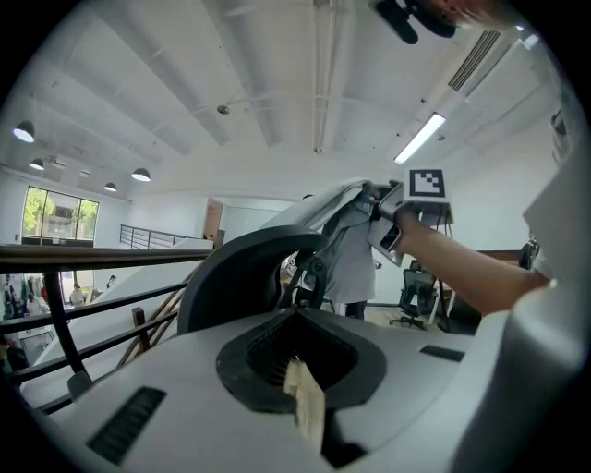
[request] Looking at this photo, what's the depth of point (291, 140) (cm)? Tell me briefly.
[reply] Point (291, 140) appears at a camera distance of 292.0 centimetres.
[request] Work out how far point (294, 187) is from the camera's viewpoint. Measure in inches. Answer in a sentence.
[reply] From where the picture was taken, point (294, 187) is about 121.9 inches away.
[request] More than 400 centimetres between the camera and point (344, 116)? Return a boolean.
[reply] False
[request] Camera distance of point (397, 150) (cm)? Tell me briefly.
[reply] Point (397, 150) has a depth from the camera of 228.5 centimetres.
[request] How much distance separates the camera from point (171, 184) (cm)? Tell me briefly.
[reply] Point (171, 184) is at a depth of 351.0 centimetres.
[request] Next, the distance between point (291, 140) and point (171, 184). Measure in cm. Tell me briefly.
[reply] As the crow flies, point (291, 140) to point (171, 184) is 403.8 centimetres.
